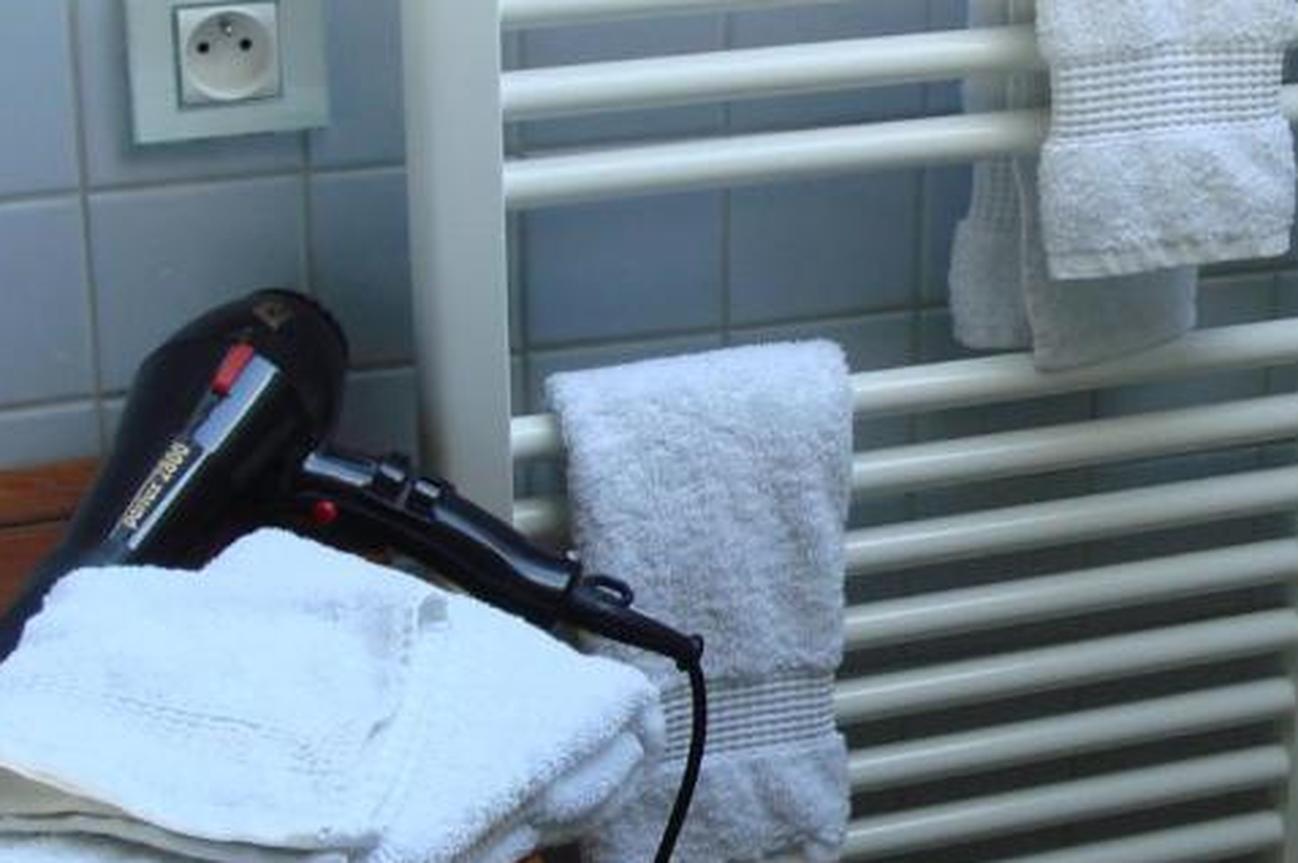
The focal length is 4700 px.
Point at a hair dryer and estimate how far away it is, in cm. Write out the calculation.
Pixel: (286, 473)
Opposite edges: (101, 468), (696, 644)
Size in pixels = √((696 − 101)² + (644 − 468)²) = 620 px
True size ≈ 25.9 cm
Depth = focal length × true size / size in pixels = 4700 × 25.9 / 620 = 196.3 cm
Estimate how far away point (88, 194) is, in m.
2.058
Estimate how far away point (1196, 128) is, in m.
2.092
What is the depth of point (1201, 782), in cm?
230.1
